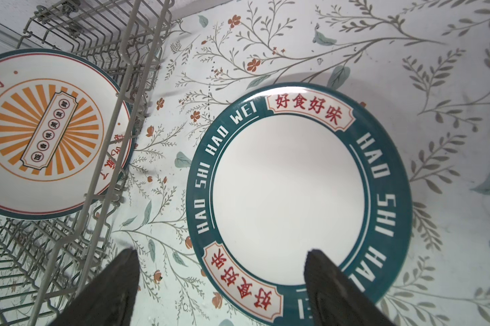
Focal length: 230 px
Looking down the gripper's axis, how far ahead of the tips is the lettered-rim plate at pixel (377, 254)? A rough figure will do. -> 3 cm
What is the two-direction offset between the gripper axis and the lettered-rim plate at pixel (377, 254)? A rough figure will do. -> right by 10 cm, down by 4 cm
